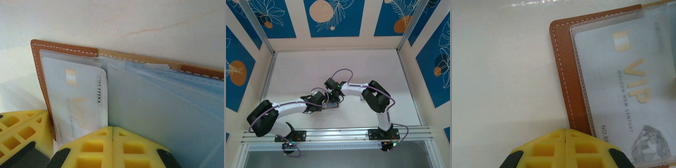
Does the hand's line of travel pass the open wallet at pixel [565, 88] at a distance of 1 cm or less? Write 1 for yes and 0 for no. 0
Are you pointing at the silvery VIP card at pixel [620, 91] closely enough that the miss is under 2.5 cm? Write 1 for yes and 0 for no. 0
